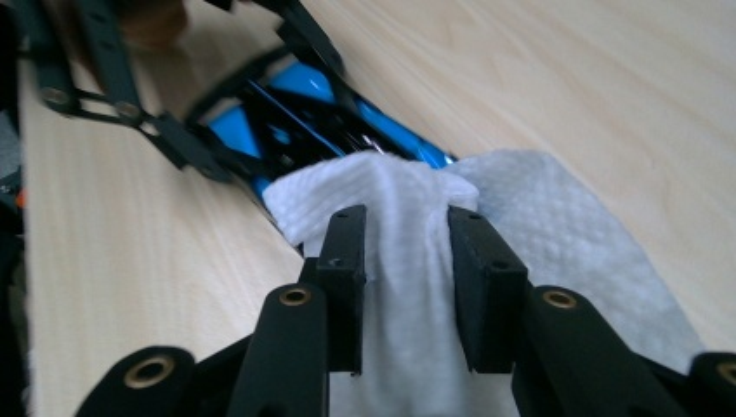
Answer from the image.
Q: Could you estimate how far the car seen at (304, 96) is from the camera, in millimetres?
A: I'd say 163 mm.
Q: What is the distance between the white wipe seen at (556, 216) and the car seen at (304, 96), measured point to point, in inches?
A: About 4.4 in.
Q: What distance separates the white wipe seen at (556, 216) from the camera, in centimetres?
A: I'd say 10.9 cm.
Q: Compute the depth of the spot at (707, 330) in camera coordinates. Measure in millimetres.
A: Roughly 119 mm from the viewpoint.
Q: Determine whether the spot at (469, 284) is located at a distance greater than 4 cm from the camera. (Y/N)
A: Y
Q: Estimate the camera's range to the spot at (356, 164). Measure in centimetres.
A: About 11.3 cm from the camera.
